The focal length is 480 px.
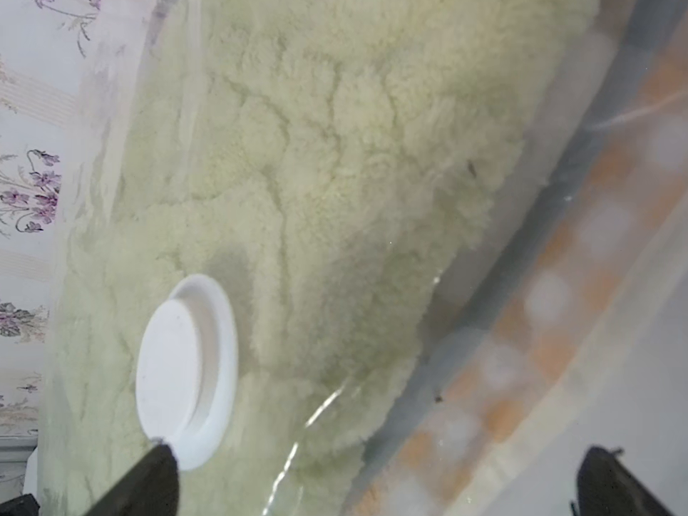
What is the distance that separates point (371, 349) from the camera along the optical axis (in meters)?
0.127

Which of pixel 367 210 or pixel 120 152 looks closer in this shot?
pixel 367 210

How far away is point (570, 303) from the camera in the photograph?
0.146m

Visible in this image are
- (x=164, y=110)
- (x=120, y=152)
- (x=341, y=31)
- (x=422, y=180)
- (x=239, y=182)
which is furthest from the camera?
(x=120, y=152)

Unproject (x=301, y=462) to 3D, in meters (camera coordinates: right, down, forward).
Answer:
(-0.011, 0.049, 0.133)

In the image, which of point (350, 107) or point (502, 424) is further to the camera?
point (502, 424)

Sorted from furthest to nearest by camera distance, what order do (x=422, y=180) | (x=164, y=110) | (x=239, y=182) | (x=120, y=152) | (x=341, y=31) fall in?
1. (x=120, y=152)
2. (x=164, y=110)
3. (x=239, y=182)
4. (x=341, y=31)
5. (x=422, y=180)

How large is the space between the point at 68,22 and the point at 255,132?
314 millimetres

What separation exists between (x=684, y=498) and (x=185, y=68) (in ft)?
0.799

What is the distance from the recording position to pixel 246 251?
15.7 centimetres

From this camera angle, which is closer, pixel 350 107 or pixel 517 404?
pixel 350 107

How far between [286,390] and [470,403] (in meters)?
0.062

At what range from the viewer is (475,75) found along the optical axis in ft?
0.350

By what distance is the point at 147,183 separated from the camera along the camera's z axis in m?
0.229

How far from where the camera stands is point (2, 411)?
2.590 feet

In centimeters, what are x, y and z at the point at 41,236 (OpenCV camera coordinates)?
(-32.9, -2.5, 54.0)

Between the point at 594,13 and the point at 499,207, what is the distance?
0.047 m

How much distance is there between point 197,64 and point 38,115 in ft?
1.003

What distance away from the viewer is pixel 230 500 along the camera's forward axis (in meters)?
0.145

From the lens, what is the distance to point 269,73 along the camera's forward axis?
167 mm

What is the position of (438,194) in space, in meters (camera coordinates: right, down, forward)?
(0.023, -0.015, 0.115)

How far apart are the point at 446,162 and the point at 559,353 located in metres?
0.077

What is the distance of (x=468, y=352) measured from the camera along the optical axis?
0.494 ft
